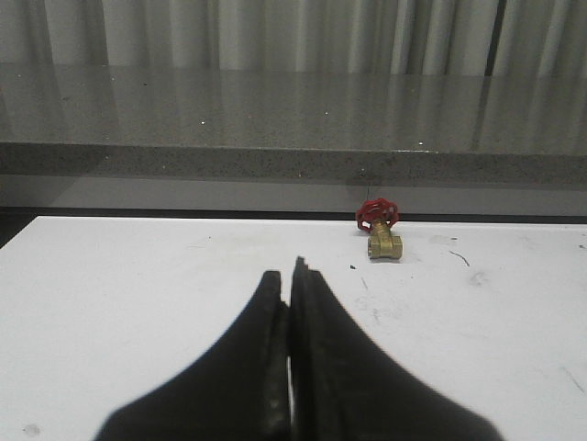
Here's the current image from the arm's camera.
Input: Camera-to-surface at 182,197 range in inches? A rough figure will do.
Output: 23 in.
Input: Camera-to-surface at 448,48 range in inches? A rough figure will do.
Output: 45 in.
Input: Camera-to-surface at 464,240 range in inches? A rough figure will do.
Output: 21 in.
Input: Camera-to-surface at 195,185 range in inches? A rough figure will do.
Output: 23 in.
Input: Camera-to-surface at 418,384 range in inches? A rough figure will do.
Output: 3 in.
